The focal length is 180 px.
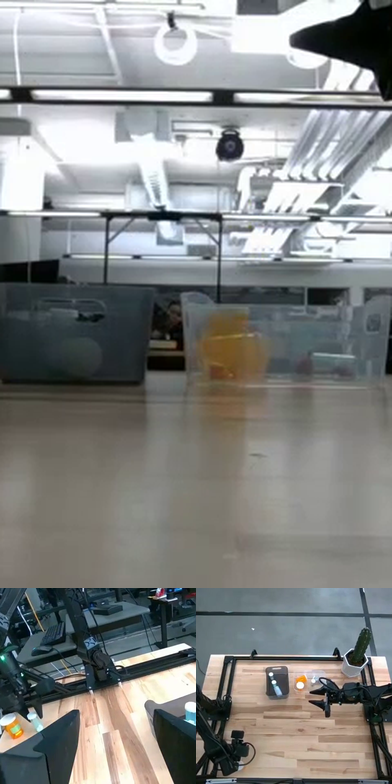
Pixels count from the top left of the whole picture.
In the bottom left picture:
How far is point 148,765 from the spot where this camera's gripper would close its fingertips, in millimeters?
298

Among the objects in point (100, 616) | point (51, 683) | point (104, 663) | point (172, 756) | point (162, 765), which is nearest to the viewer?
point (172, 756)

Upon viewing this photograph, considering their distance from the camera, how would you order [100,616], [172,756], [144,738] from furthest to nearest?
[100,616], [144,738], [172,756]

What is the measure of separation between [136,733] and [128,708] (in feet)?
0.317

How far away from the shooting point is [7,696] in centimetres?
40.4

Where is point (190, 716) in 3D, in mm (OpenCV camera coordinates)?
(203, 66, 381)

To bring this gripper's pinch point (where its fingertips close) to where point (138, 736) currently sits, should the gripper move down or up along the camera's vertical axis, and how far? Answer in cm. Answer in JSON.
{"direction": "down", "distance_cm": 10.4}

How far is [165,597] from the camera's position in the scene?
2.157 m

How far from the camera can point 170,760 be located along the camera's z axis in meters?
0.084

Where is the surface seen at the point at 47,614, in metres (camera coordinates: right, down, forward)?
(-0.918, -1.309, 3.236)

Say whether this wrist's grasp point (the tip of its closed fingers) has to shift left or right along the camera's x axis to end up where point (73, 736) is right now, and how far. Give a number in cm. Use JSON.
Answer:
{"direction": "left", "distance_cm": 2.6}

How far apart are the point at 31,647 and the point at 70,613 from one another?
25.37 inches

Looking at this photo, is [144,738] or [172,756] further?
[144,738]

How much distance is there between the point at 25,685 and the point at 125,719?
0.276 metres

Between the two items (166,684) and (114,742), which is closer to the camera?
(114,742)

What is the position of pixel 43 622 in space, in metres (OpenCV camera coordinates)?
(-1.018, -1.196, 3.341)

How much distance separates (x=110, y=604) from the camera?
1.099m

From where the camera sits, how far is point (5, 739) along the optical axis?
1.750 ft

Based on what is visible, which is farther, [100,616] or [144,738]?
[100,616]

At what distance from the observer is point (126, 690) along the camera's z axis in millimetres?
595

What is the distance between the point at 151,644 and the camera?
2.803m

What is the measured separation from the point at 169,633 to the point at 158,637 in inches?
9.28

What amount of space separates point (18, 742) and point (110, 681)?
34.7 centimetres

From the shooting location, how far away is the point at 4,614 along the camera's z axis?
0.406m

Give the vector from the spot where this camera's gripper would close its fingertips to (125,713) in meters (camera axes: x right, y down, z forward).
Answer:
(0.065, 0.060, 0.392)

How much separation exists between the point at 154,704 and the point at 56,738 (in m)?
0.363

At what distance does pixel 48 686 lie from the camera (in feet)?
1.441
